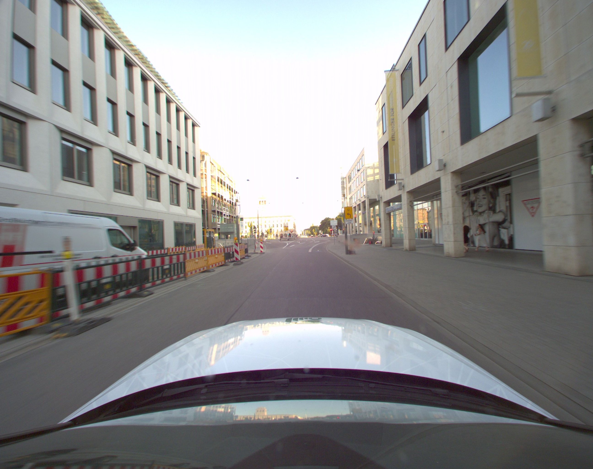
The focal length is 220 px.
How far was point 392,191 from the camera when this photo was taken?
61.5 ft

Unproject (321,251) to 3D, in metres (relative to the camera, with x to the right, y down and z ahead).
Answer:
(1.91, 1.70, 20.72)

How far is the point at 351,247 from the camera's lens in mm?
23216

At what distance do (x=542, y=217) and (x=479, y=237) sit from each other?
21.7 feet

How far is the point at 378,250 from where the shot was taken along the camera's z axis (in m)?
17.8

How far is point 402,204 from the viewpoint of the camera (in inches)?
672

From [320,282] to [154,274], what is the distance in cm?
510

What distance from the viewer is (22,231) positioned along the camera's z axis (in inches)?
195

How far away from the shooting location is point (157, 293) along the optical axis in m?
6.48

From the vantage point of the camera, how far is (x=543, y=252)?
6.81 metres

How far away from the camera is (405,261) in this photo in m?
10.5

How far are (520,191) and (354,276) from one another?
10096 millimetres

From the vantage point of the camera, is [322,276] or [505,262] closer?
[322,276]

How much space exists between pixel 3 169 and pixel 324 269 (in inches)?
485

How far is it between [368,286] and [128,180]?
612 inches

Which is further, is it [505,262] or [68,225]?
[505,262]

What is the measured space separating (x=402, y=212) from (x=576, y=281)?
11.6 metres

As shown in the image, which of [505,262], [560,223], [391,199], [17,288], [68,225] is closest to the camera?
[17,288]

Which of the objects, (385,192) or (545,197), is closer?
(545,197)

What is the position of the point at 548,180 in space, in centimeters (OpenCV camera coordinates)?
(743, -155, 665)

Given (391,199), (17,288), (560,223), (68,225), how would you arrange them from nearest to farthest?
(17,288)
(68,225)
(560,223)
(391,199)

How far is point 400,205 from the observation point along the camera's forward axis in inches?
691

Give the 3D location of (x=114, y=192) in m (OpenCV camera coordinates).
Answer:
(-10.48, -2.23, 12.49)
